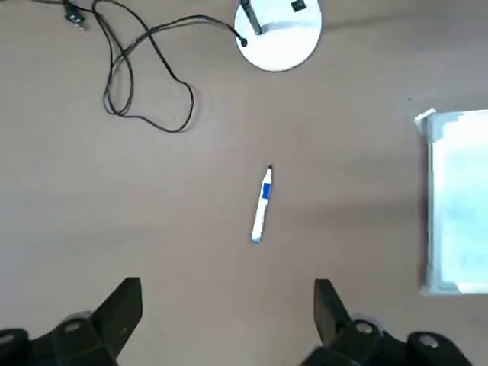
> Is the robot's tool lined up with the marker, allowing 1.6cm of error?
no
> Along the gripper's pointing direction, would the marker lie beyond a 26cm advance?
yes
